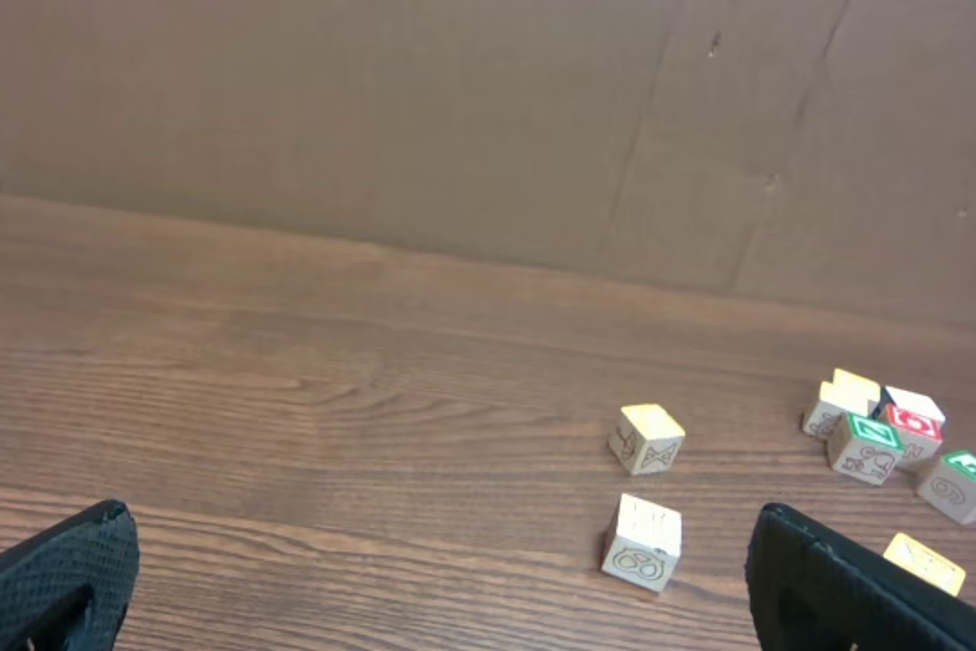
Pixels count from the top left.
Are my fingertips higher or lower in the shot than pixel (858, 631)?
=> higher
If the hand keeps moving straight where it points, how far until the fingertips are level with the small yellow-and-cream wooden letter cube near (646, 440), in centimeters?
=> 21.3
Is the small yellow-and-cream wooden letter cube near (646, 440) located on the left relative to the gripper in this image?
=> no
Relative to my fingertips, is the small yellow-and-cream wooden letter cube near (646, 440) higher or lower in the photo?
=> higher
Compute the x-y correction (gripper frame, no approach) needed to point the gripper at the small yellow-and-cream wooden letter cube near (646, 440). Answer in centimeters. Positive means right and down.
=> (12.6, 14.2)
